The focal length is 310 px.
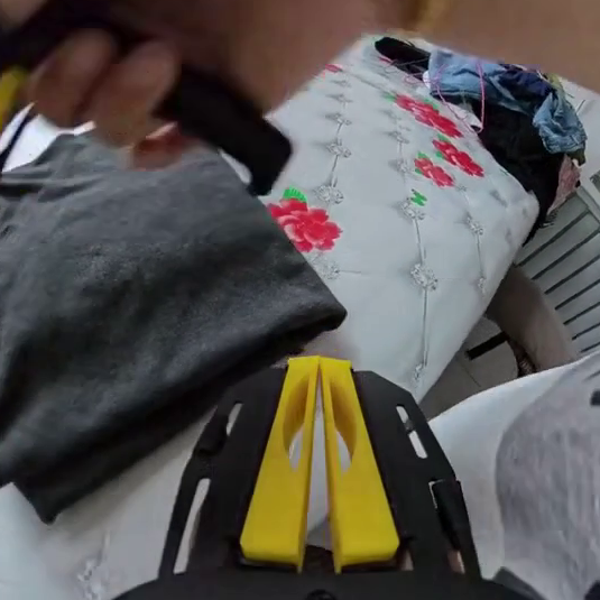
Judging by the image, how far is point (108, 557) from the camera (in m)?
0.135

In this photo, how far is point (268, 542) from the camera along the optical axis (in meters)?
0.053

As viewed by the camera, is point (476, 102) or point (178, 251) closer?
point (178, 251)

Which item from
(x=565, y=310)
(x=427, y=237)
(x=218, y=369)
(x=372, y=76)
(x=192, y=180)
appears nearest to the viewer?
(x=218, y=369)

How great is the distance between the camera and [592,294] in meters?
1.197

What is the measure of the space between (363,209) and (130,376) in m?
0.318

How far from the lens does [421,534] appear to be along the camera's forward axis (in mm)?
52

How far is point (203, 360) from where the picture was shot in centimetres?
20.7

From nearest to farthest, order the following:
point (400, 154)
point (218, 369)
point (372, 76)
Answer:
point (218, 369) → point (400, 154) → point (372, 76)

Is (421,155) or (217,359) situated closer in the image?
(217,359)

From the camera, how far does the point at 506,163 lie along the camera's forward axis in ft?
2.492

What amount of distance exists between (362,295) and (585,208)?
1.585 metres

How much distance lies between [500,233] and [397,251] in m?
0.293

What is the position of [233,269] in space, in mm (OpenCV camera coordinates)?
(-53, -25, 252)

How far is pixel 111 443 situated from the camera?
0.549ft

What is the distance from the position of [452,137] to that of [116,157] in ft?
2.445

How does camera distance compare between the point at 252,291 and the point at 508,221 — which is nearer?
the point at 252,291

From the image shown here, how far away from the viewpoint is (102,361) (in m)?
0.183

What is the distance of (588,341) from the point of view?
1269mm

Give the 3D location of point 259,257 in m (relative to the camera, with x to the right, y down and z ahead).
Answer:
(-0.034, -0.036, 0.267)

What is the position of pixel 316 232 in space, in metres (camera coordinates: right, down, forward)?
(0.017, -0.072, 0.334)

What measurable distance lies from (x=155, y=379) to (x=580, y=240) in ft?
5.976

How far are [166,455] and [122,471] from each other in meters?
0.033
